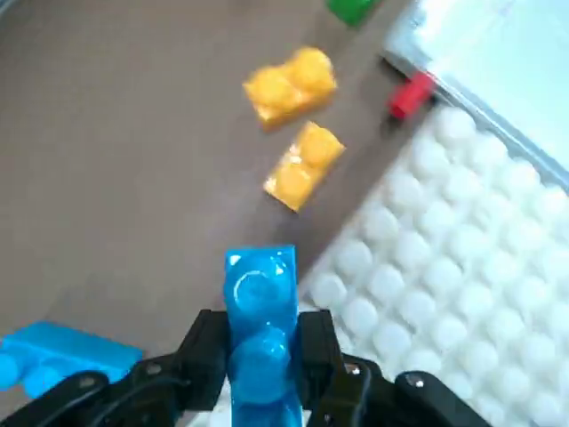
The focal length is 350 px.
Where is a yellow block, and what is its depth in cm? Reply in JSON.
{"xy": [307, 160], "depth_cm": 24.5}
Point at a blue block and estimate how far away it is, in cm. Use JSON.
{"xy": [260, 288], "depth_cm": 12.2}
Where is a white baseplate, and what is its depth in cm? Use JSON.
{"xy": [443, 279], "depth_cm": 26.1}
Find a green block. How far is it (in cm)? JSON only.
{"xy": [354, 13], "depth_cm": 27.7}
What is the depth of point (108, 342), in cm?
29.6
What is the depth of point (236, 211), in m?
0.297
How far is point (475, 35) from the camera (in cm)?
27.0
